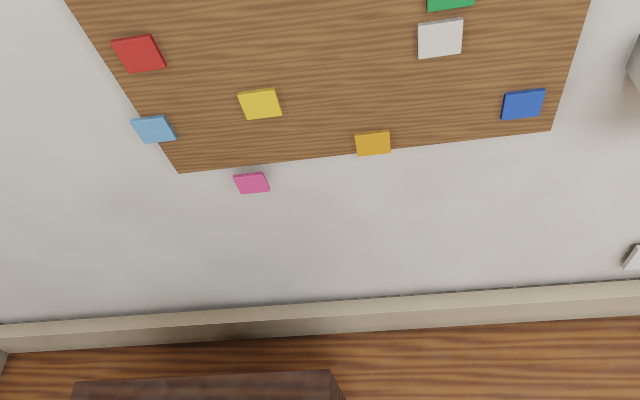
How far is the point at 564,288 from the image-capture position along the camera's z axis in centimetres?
108.6

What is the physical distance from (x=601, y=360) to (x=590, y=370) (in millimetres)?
38

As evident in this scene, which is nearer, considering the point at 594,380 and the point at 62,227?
the point at 62,227

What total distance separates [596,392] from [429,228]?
1.895 ft

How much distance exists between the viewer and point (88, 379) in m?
1.289

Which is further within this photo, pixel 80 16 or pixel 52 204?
pixel 52 204

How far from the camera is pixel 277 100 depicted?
0.604 m

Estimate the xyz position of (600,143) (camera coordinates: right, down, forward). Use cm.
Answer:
(43.5, -8.8, 72.1)

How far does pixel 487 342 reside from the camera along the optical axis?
3.808 feet

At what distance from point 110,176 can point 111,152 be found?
6.5 centimetres

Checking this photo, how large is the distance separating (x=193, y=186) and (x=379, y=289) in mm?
548

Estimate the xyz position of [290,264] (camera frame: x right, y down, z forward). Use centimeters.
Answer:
(-6.6, 14.4, 103.7)

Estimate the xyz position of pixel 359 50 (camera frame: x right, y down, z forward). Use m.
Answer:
(0.047, -0.177, 0.550)

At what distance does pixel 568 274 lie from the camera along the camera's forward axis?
1.072 m

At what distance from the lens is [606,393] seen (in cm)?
105.0

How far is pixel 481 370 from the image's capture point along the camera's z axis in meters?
1.125

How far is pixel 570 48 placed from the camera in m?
0.546

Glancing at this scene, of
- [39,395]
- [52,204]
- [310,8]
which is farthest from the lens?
[39,395]

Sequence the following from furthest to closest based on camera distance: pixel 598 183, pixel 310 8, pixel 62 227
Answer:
pixel 62 227 > pixel 598 183 > pixel 310 8

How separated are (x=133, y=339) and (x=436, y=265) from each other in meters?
0.847

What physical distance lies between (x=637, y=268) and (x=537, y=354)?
30.3 centimetres

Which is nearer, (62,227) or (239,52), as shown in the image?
(239,52)

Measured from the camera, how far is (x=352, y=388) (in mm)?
1153
